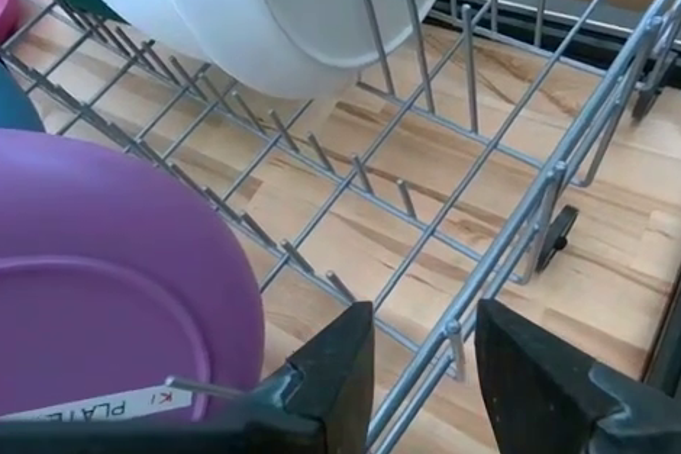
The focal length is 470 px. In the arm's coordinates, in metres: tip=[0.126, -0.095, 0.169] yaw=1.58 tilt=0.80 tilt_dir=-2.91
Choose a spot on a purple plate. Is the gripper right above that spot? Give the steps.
Purple plate: at (92, 298)
Spot straight below the gripper: (475, 399)
Gap right in the image: about -0.115 m
Gap up in the image: about 0.018 m
Image right, in the arm's axes = (cos(yaw), sin(yaw)) = (cos(1.58), sin(1.58)) = (-0.009, 1.000)
Image up, in the arm's axes = (-sin(yaw), cos(yaw)) = (-1.000, -0.009)
Move = gap right * image right + gap up * image up = -0.115 * (-0.009, 1.000) + 0.018 * (-1.000, -0.009) = (-0.017, -0.115) m
Target = tip + move = (0.126, -0.095) + (-0.017, -0.115) = (0.109, -0.210) m
Length of the move = sqrt((-0.017)^2 + (-0.115)^2) = 0.116 m
Lined up (within 0.02 m)? 0.116 >= 0.02, so no
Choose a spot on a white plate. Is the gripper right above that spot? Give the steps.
White plate: at (220, 7)
Spot straight below the gripper: (475, 399)
Gap right in the image: about -0.088 m
Gap up in the image: about 0.142 m
Image right, in the arm's axes = (cos(yaw), sin(yaw)) = (cos(1.58), sin(1.58)) = (-0.009, 1.000)
Image up, in the arm's axes = (-sin(yaw), cos(yaw)) = (-1.000, -0.009)
Move = gap right * image right + gap up * image up = -0.088 * (-0.009, 1.000) + 0.142 * (-1.000, -0.009) = (-0.141, -0.089) m
Target = tip + move = (0.126, -0.095) + (-0.141, -0.089) = (-0.015, -0.184) m
Length of the move = sqrt((-0.141)^2 + (-0.089)^2) = 0.167 m
Lined up (within 0.02 m)? 0.167 >= 0.02, so no
